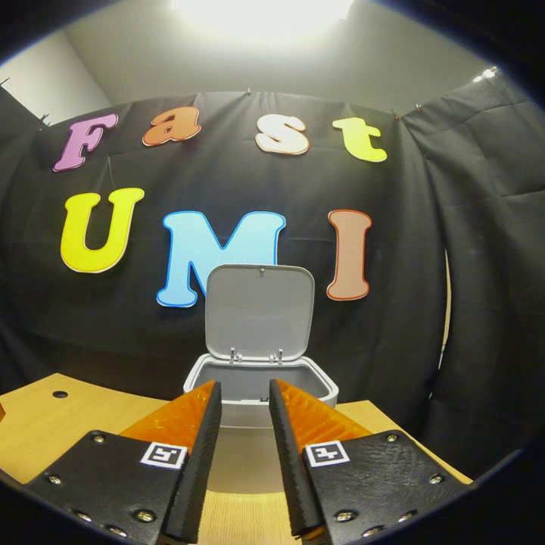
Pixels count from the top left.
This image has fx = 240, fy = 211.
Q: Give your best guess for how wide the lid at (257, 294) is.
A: Close to 19.1 cm.
